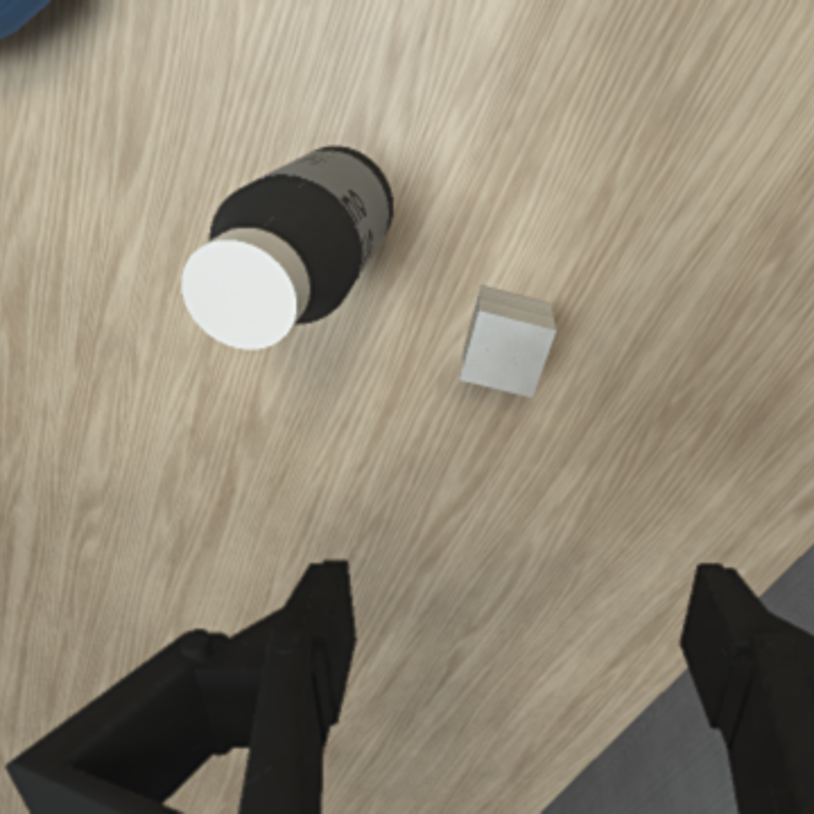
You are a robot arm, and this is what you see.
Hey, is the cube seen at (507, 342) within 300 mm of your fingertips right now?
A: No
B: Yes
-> B
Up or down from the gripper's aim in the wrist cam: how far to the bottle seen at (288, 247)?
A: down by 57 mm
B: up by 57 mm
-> B
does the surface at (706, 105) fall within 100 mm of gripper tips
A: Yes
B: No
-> B
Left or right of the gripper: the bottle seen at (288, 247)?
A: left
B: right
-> A
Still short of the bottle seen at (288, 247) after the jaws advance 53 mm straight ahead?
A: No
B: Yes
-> B
